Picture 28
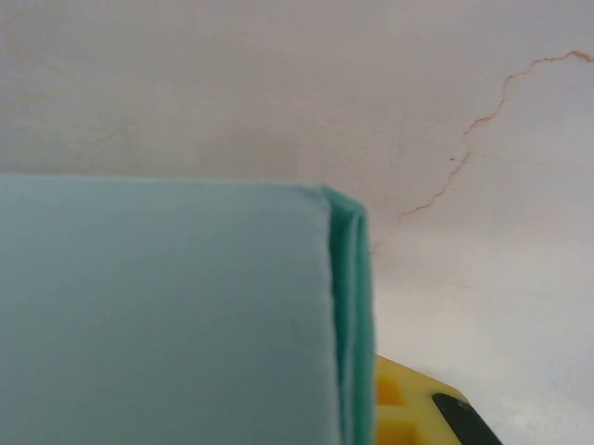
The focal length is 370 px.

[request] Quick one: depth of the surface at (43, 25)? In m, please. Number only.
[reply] 0.100
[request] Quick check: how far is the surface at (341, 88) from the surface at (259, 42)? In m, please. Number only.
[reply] 0.028
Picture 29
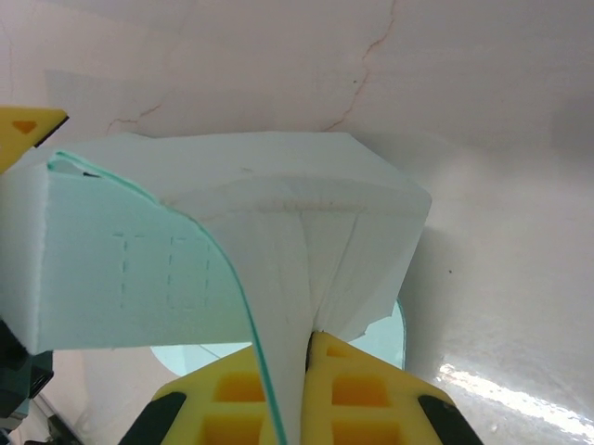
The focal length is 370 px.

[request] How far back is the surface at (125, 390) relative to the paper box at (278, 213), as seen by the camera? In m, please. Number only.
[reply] 0.285
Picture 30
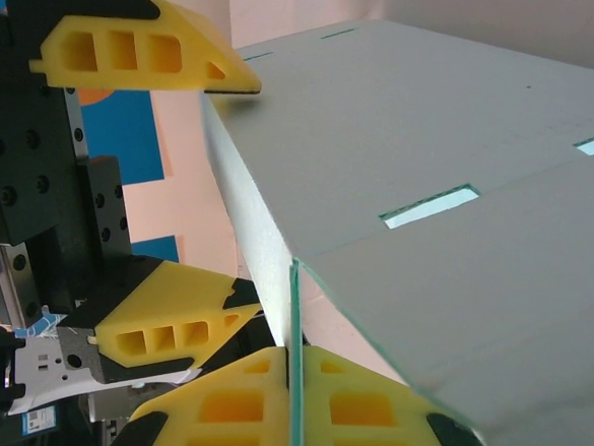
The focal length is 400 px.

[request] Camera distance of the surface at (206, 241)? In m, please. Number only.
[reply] 0.832
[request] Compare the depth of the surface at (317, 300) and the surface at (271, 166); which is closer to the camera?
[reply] surface at (271, 166)
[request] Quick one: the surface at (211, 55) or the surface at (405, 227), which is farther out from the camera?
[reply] surface at (211, 55)
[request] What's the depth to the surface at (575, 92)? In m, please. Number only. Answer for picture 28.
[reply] 0.122
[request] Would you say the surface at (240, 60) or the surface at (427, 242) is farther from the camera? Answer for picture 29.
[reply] surface at (240, 60)
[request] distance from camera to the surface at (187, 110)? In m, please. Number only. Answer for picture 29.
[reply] 0.222
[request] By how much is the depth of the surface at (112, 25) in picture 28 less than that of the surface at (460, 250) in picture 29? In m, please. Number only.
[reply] 0.037
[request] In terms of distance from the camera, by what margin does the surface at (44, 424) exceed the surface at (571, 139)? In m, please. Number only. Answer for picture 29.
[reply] 0.457
